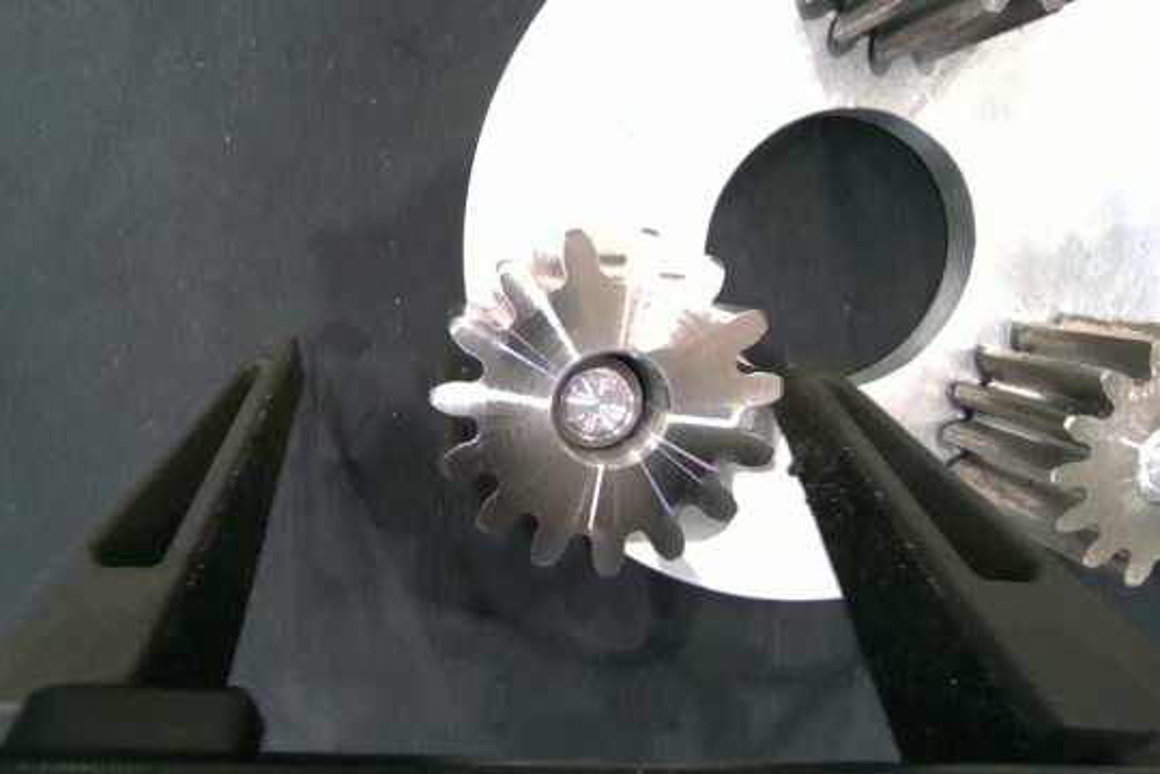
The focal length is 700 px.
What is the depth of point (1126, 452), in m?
0.107
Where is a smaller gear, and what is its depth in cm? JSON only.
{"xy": [1060, 439], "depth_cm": 11.1}
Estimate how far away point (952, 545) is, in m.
0.084
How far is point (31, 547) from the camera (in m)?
0.138
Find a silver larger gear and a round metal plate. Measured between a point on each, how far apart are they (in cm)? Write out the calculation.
Silver larger gear: pixel (615, 398), depth ≈ 10.3 cm
Round metal plate: pixel (654, 87), depth ≈ 11.7 cm
Gap across the image ≈ 5.3 cm
Depth gap = 11.7 − 10.3 = 1.4 cm
Straight-line distance = √(gap across the image² + depth gap²) = √(5.3² + 1.4²) = 5.5 cm
